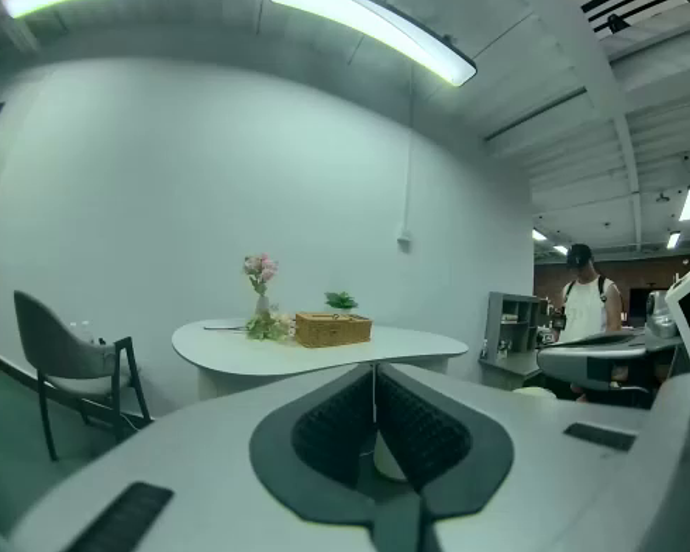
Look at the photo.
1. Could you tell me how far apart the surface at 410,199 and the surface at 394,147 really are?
40.4 centimeters
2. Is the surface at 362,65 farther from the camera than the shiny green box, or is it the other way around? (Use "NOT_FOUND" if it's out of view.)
NOT_FOUND
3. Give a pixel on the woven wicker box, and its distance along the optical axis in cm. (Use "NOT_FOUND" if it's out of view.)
334,328, 79.7 centimeters
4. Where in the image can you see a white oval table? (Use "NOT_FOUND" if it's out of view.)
402,351
